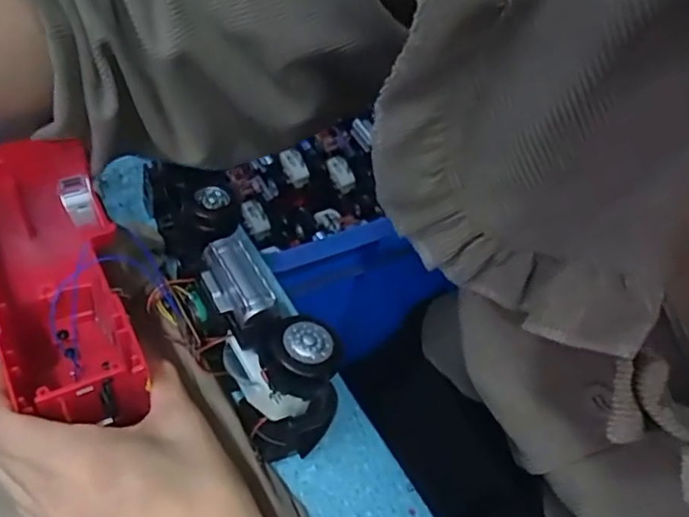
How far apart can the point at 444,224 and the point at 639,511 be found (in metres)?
0.144

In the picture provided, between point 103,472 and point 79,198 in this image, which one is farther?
point 79,198

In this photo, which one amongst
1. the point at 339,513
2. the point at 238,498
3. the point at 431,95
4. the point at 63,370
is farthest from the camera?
the point at 339,513

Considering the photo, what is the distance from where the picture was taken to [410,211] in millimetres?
234

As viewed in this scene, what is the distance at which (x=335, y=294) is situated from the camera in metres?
0.494

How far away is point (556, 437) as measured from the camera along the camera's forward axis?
285 mm

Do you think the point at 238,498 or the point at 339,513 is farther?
the point at 339,513

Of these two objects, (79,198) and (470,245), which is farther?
(79,198)

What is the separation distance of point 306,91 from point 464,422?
42.5 centimetres

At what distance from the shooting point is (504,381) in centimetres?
28.9

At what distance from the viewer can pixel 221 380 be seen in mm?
305

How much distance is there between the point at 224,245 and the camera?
0.301 meters

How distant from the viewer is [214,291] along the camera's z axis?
0.295m

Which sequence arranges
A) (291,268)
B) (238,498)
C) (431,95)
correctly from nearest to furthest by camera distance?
(431,95), (238,498), (291,268)

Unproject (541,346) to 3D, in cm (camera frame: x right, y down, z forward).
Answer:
(8.5, 4.0, 28.2)

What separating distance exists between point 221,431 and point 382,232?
0.213 m

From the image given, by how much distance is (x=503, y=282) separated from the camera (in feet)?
0.845

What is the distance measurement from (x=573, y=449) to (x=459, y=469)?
30.8 cm

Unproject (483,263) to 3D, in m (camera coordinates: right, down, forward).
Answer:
(0.053, 0.003, 0.255)

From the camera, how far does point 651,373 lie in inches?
7.99

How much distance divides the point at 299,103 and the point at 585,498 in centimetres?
21.5

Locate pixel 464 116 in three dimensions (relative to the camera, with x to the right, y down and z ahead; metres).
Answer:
(0.037, -0.045, 0.210)

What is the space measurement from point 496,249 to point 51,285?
0.663 feet
